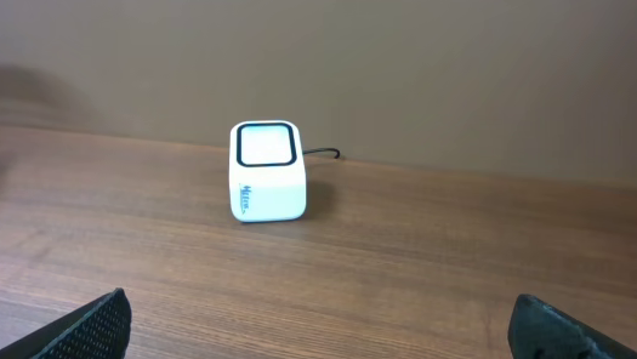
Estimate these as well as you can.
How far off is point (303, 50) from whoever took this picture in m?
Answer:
about 0.585 metres
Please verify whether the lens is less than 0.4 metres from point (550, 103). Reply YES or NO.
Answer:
NO
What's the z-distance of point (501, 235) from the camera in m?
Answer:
about 0.462 metres
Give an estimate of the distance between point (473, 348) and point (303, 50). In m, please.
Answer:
about 0.449 metres
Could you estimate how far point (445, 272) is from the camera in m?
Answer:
about 0.404 metres
